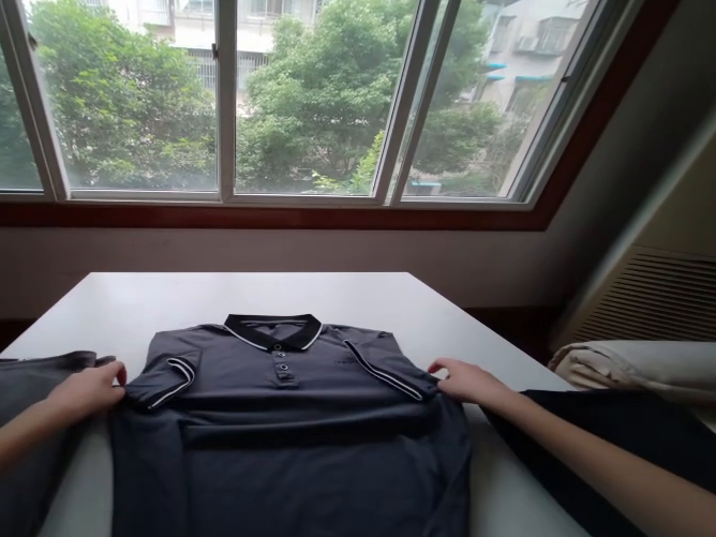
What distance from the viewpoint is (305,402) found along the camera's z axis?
44.4 cm

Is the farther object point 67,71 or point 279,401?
point 67,71

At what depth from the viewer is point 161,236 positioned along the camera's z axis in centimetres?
136.5

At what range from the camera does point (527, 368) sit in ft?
2.072

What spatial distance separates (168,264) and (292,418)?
4.186 ft

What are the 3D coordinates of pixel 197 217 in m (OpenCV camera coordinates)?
(-0.717, -0.310, 1.385)

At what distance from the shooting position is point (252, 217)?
58.72 inches

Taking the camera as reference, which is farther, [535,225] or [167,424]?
[535,225]

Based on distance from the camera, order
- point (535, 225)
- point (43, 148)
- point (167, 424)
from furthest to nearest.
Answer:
point (535, 225), point (43, 148), point (167, 424)

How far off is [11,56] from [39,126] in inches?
10.14

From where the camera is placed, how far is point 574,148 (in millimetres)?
1928

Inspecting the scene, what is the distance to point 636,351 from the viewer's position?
1.266 metres

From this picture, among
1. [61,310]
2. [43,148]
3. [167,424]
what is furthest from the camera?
[43,148]

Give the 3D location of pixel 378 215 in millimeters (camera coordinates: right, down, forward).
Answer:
(78, -347, 1773)

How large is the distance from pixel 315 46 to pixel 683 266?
8579 millimetres

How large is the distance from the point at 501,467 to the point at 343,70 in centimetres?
975.6

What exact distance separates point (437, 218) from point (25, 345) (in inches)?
73.23

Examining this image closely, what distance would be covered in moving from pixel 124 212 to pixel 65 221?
0.906 feet

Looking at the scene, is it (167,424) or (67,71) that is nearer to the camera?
(167,424)

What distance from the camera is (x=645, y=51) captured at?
66.79 inches

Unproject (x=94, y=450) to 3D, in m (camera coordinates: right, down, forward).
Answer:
(-0.298, 0.282, 0.308)

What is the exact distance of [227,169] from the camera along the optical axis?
1.293 metres

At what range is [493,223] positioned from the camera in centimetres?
209.1
